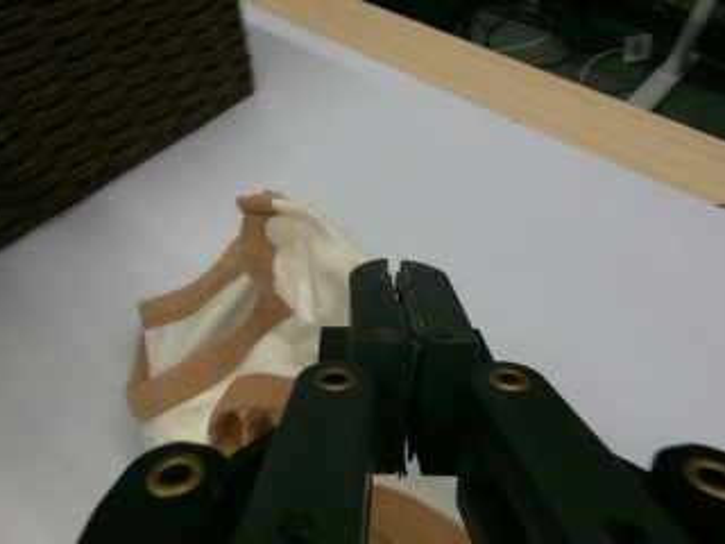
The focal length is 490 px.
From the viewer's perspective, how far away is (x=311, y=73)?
14.42 inches

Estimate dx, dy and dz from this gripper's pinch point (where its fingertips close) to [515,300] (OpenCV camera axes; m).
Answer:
(0.069, 0.006, 0.133)

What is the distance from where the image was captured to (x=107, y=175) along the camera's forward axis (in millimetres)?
291

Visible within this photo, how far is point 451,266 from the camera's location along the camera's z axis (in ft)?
0.846

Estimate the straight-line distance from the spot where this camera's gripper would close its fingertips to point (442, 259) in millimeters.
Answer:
153

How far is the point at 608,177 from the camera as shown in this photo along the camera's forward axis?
29.6 cm

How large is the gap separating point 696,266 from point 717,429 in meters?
0.087

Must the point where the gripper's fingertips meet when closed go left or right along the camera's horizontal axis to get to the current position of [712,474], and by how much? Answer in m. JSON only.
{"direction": "right", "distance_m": 0.032}

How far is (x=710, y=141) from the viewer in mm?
348

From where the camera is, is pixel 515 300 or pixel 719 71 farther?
pixel 719 71

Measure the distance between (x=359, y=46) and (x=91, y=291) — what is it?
0.303 metres

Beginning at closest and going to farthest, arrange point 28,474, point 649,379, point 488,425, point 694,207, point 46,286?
1. point 488,425
2. point 28,474
3. point 649,379
4. point 46,286
5. point 694,207

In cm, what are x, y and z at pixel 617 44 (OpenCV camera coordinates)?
(77.5, -69.5, 150.8)

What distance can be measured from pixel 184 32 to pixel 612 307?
27.8cm

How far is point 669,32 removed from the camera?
58.91 inches

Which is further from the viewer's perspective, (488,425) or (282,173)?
(282,173)

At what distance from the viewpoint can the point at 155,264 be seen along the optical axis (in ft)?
0.856

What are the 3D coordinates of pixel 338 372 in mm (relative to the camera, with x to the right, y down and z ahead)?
(-3, 14, 71)

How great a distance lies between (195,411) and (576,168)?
0.835ft

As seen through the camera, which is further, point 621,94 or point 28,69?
point 621,94

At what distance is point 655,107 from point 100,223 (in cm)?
146.5

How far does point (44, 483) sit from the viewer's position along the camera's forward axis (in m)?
0.195

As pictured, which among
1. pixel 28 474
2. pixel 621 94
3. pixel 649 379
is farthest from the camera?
pixel 621 94

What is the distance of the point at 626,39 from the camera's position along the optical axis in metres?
1.462

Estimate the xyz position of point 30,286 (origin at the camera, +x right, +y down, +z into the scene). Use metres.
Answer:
(-0.174, 0.008, 0.252)

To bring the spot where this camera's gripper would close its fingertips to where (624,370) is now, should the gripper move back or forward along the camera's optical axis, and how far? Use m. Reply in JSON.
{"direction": "forward", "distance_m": 0.110}
